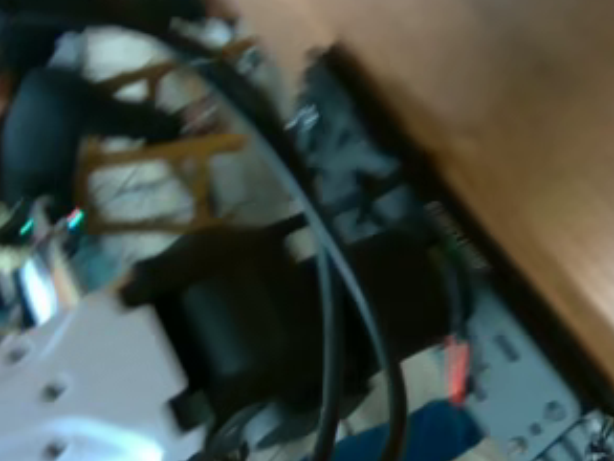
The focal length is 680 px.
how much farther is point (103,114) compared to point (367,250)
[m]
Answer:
1.40 metres.
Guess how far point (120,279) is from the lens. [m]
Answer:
0.25 metres.
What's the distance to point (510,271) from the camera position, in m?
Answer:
0.32 metres.
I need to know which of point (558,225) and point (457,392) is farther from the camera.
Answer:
Point (457,392).
